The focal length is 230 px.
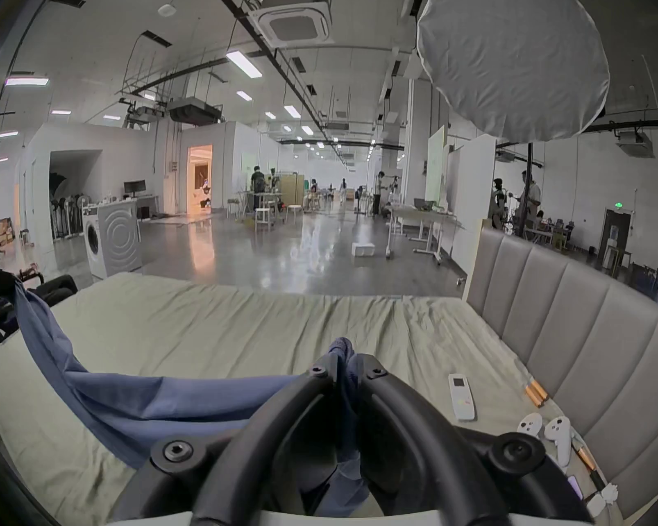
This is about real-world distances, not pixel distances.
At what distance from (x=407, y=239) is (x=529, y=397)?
174.64 inches

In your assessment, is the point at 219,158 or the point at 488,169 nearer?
the point at 488,169

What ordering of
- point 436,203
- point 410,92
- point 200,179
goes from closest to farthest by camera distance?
point 436,203 < point 410,92 < point 200,179

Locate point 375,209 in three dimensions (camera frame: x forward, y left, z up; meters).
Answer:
(6.937, -1.407, 1.662)

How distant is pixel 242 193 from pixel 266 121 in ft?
10.025

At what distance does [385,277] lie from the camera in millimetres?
2552

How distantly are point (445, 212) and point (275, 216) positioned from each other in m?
4.299

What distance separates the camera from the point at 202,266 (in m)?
2.679

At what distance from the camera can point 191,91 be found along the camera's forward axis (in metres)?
4.968

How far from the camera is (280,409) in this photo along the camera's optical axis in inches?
2.61

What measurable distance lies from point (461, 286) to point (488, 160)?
1.463 metres

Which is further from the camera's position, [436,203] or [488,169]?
[436,203]

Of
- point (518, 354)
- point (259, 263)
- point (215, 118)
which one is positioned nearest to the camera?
point (518, 354)

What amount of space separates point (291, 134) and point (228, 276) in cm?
658.5

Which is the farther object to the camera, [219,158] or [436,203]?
[219,158]

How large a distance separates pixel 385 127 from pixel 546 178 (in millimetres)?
6353

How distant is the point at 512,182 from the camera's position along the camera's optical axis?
21.631ft

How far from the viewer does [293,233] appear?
4.539 metres

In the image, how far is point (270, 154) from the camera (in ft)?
23.421

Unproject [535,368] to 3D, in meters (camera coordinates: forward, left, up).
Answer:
(0.448, -0.589, -0.314)

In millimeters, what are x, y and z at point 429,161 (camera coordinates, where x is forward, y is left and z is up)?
(3839, -1880, 1931)

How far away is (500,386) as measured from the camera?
0.451 metres

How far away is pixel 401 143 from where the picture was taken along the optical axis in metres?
6.587
